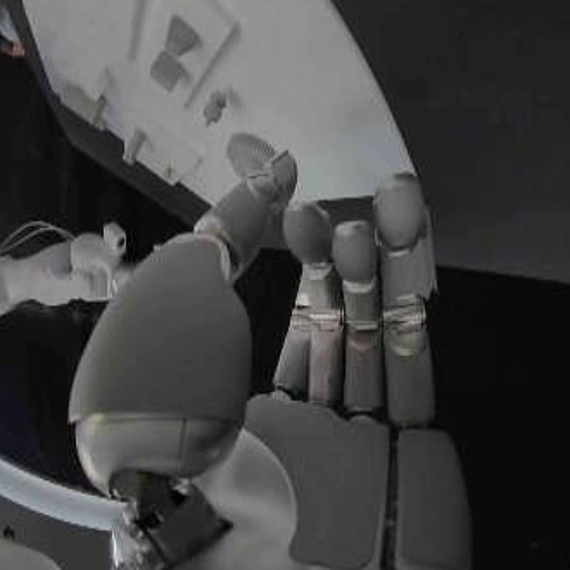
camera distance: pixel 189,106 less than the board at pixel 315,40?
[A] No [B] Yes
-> A
